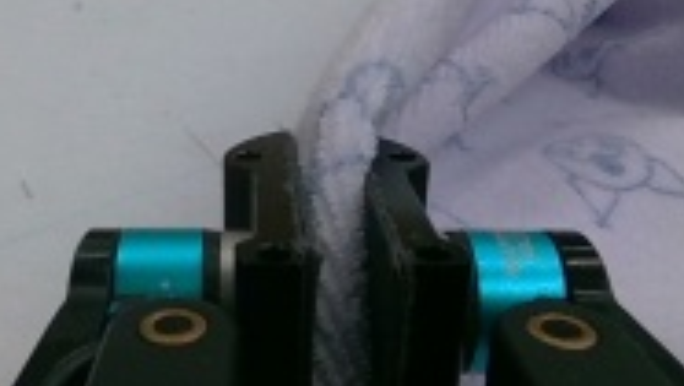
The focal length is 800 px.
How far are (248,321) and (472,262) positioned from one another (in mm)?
24

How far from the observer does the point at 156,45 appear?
0.697 ft

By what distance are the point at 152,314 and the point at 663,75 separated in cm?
16.4

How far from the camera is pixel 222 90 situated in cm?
20.6

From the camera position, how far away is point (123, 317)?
0.070 m

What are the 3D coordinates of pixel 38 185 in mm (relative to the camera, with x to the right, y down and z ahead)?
(-68, -2, 171)

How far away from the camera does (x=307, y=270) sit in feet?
0.264

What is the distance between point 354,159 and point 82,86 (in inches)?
4.61

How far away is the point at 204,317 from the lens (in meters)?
0.071

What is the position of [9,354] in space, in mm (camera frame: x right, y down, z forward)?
(-62, 30, 143)

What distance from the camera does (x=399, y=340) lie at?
81 millimetres

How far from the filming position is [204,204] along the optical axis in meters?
0.179

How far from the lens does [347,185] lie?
0.325 feet

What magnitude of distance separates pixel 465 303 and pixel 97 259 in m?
0.038

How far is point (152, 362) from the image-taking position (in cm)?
6.5

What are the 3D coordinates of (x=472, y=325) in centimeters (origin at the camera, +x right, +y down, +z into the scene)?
(1.3, 1.3, 8.2)

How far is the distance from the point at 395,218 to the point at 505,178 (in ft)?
0.311
